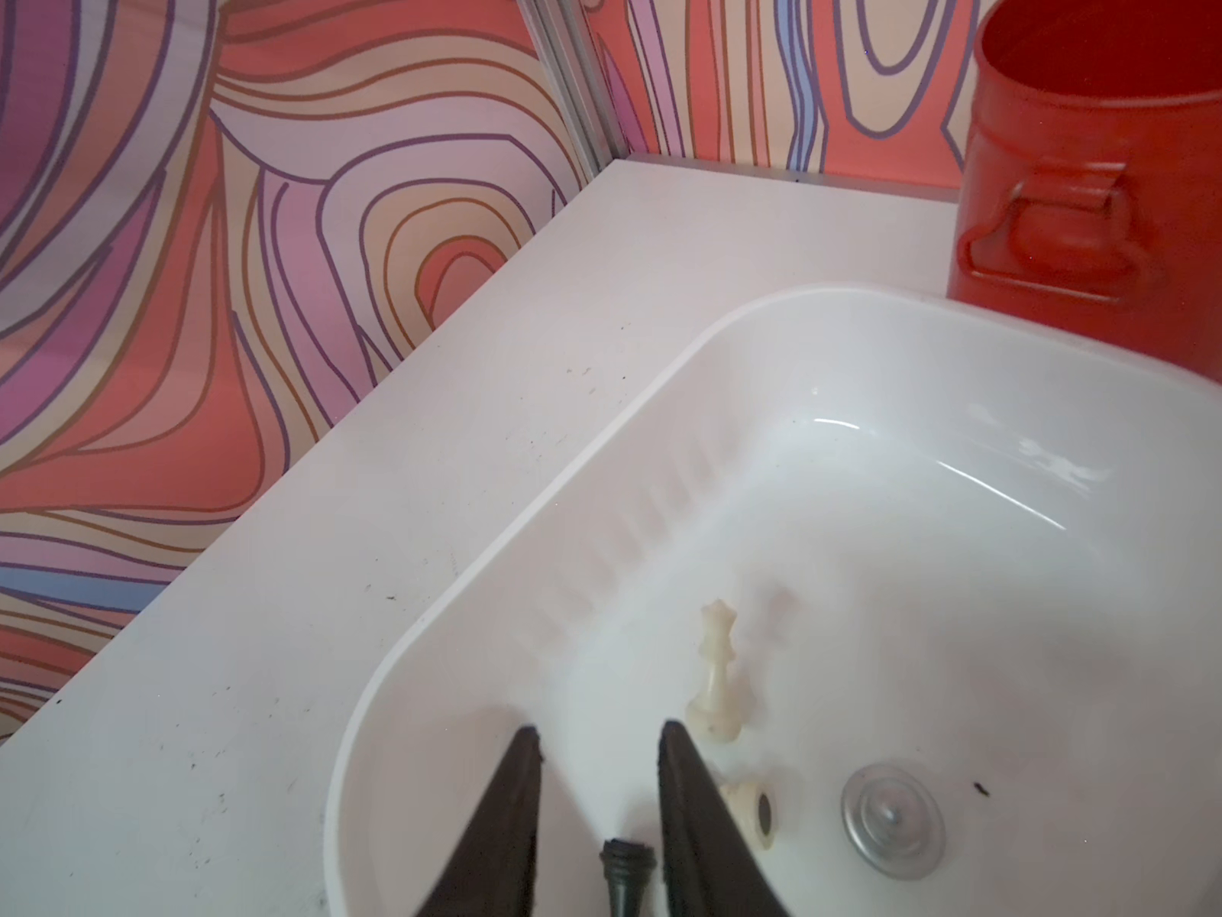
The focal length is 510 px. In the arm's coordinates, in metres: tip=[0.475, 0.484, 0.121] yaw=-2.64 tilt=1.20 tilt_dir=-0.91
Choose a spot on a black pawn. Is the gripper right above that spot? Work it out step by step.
Black pawn: at (630, 861)
Going straight down, the gripper lands at: (719, 827)
Error right in the image: about -0.029 m
Error up in the image: about -0.008 m
Image right, in the arm's axes = (cos(yaw), sin(yaw)) = (cos(-2.64), sin(-2.64)) = (-0.877, -0.481)
Image up, in the arm's axes = (-sin(yaw), cos(yaw)) = (0.481, -0.877)
Move = error right * image right + error up * image up = -0.029 * (-0.877, -0.481) + (-0.008) * (0.481, -0.877) = (0.022, 0.021) m
Goal = tip + move = (0.475, 0.484) + (0.022, 0.021) = (0.497, 0.505) m
Length of the move = sqrt(0.022^2 + 0.021^2) = 0.030 m
Lined up (within 0.02 m)? 0.030 >= 0.02, so no
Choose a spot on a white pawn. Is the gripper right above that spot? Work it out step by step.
White pawn: at (712, 714)
Going straight down, the gripper lands at: (719, 827)
Error right in the image: about 0.003 m
Error up in the image: about 0.032 m
Image right, in the arm's axes = (cos(yaw), sin(yaw)) = (cos(-2.64), sin(-2.64)) = (-0.877, -0.481)
Image up, in the arm's axes = (-sin(yaw), cos(yaw)) = (0.481, -0.877)
Move = error right * image right + error up * image up = 0.003 * (-0.877, -0.481) + 0.032 * (0.481, -0.877) = (0.013, -0.030) m
Goal = tip + move = (0.475, 0.484) + (0.013, -0.030) = (0.488, 0.454) m
Length of the move = sqrt(0.013^2 + (-0.030)^2) = 0.033 m
Lined up (within 0.02 m)? 0.033 >= 0.02, so no
